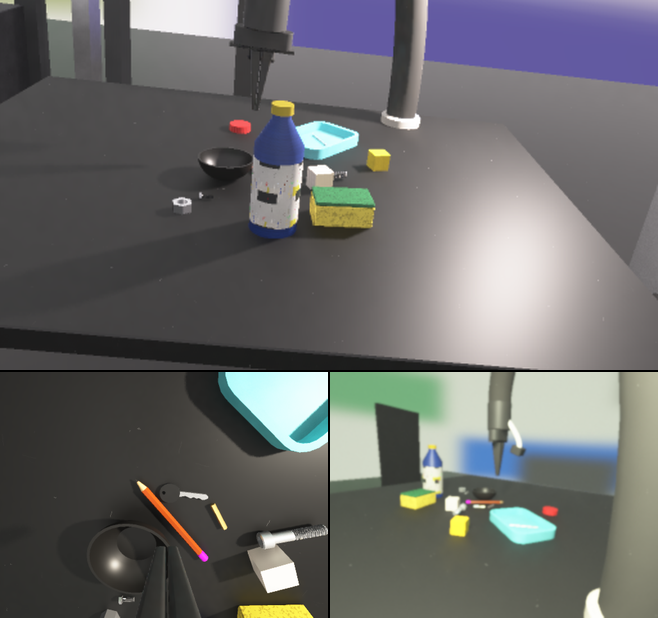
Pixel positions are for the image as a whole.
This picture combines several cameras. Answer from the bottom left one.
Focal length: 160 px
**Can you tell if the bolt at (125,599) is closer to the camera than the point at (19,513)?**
No

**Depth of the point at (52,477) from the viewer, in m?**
0.182 m

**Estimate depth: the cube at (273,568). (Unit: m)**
0.171 m

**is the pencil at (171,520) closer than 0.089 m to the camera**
No

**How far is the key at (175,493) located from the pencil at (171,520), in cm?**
3.2 cm

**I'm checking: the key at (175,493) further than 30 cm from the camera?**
No

